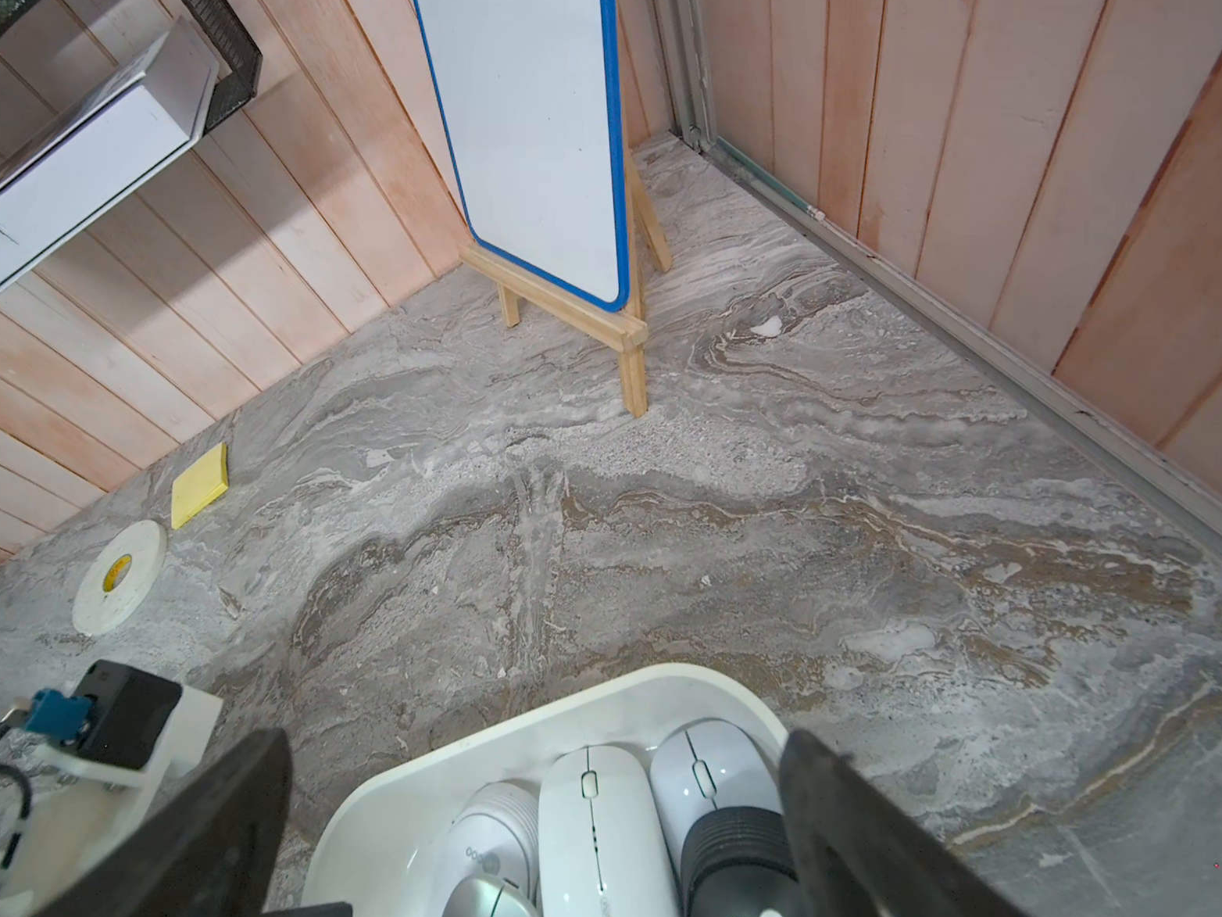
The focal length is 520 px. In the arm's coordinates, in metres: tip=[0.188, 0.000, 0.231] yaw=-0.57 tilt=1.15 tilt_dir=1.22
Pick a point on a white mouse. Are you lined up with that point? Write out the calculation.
White mouse: at (607, 872)
Spot straight below the gripper: (708, 823)
Offset right in the image ≈ -0.044 m
Offset up in the image ≈ -0.015 m
Image right, in the arm's axes = (cos(yaw), sin(yaw)) = (cos(-0.57), sin(-0.57)) = (0.842, -0.540)
Image up, in the arm's axes = (-sin(yaw), cos(yaw)) = (0.540, 0.842)
Move = offset right × image right + offset up × image up = -0.044 × (0.842, -0.540) + (-0.015) × (0.540, 0.842) = (-0.045, 0.011) m
Goal = tip + move = (0.188, 0.000) + (-0.045, 0.011) = (0.143, 0.011) m
Distance to move = √((-0.045)² + 0.011²) = 0.046 m
Lined up (within 0.02 m)? 0.046 ≥ 0.02, so no
